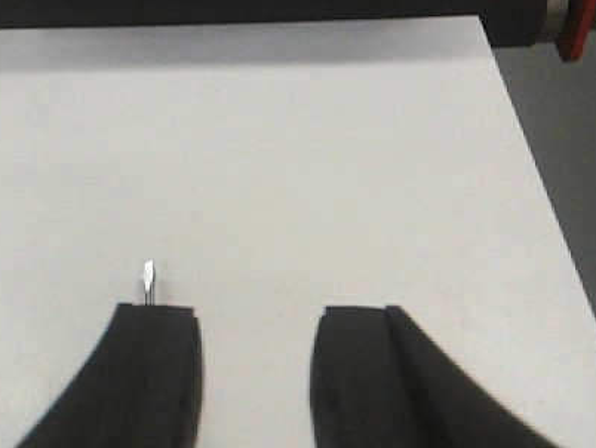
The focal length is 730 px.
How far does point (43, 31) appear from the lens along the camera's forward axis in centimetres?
61.5

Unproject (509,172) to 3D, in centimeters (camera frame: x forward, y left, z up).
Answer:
(49.0, -13.8, 3.4)

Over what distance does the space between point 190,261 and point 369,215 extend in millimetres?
116

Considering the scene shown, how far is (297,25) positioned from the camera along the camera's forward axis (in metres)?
0.613

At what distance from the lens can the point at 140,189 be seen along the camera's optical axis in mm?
487

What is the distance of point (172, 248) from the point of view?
453 mm

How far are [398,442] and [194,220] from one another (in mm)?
389

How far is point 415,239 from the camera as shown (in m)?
0.454

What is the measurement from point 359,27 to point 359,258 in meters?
0.247

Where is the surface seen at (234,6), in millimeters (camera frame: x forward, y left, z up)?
(615, 54, 186)

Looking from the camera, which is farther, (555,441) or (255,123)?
(255,123)

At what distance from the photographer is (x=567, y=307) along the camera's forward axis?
421 millimetres

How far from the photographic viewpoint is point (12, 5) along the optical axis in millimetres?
611

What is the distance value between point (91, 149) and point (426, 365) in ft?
1.488

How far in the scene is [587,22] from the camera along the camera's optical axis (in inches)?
24.44

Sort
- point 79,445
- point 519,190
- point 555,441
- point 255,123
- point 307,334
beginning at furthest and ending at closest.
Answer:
point 255,123 > point 519,190 > point 307,334 > point 555,441 > point 79,445

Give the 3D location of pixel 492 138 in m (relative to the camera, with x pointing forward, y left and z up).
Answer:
(0.511, -0.134, 0.059)

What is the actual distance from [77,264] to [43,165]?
0.322 feet

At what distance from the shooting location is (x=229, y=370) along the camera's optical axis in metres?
0.397

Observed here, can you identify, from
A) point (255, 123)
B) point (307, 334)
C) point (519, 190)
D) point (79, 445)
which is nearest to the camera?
point (79, 445)

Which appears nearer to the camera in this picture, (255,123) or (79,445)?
(79,445)

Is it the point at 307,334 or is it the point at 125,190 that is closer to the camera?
the point at 307,334

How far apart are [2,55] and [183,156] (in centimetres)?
20.6
